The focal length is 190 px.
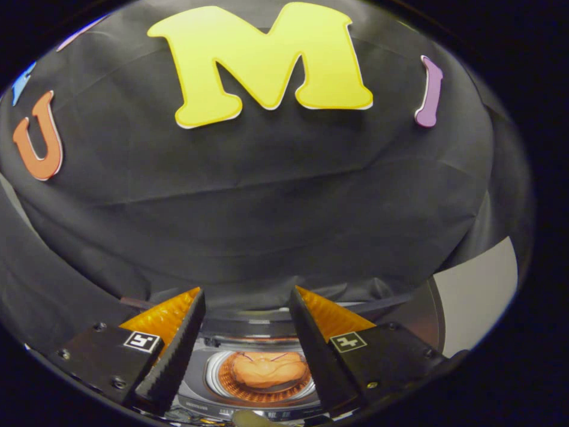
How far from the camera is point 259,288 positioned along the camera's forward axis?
0.891 m

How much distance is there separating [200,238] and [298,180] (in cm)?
34.8

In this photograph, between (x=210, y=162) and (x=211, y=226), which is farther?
(x=211, y=226)

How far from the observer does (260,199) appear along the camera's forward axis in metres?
0.467

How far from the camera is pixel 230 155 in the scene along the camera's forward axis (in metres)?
0.363

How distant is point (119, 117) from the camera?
0.757ft

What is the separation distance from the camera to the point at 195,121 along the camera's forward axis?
0.956 ft

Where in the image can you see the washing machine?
(246, 400)

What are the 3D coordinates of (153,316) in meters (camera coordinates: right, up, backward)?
(-0.078, -0.075, -0.082)

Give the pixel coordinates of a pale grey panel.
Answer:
[480,291]

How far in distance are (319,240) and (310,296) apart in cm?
52.4

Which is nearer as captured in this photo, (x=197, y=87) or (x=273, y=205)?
(x=197, y=87)

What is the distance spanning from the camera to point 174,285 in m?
0.765

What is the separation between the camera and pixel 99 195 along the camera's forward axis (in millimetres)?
341

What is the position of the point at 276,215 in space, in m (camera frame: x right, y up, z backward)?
(-0.022, -0.006, -0.519)

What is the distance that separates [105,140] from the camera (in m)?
0.251

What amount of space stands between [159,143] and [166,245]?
0.399 m

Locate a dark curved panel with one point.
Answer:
(417, 318)

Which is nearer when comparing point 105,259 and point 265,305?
point 105,259

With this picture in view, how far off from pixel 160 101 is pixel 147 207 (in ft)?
1.032
